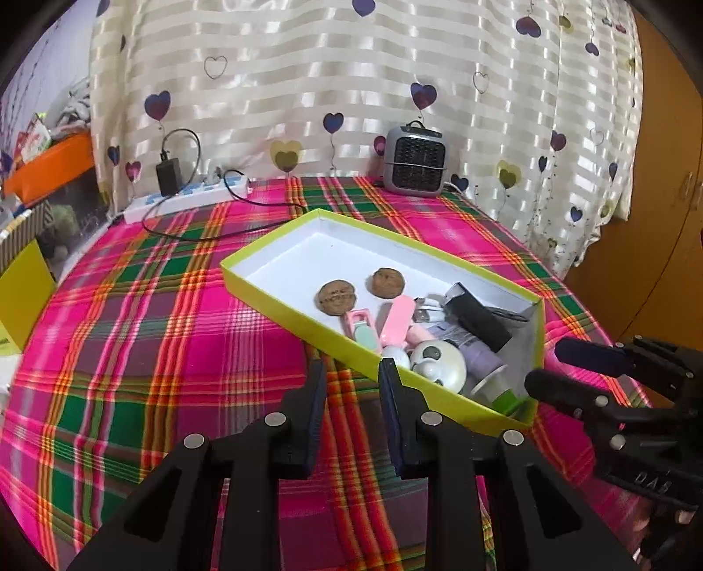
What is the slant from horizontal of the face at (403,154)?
85°
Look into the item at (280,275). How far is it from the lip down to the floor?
3.1 centimeters
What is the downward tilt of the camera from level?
39°
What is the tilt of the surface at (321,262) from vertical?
89°
